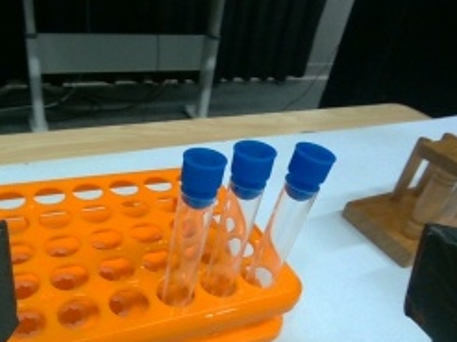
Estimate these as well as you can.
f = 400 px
Quick check: width of the blue screw cap located at (202, 161)? Reply in plain English.
About 0.014m, judging by the image.
What is the distance between the camera and the test tube located at (311, 161)? Reply in plain English.
About 0.153m from the camera.
What's the minimum gripper opening that fits around the test tube located at (311, 161)? Reply in plain English.
0.013m or so.
